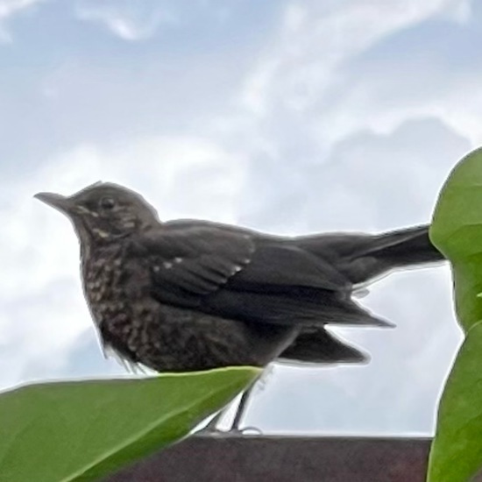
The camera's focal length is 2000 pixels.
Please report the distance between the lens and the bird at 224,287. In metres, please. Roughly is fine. 1.09 metres.
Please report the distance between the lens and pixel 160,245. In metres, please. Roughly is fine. 1.13 metres.
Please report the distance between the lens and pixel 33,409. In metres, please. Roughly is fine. 0.43 metres.
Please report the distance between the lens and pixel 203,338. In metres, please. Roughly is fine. 1.05 metres.
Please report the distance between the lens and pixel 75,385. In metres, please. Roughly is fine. 0.43 metres.
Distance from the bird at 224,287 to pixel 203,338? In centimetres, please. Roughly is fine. 5 centimetres.
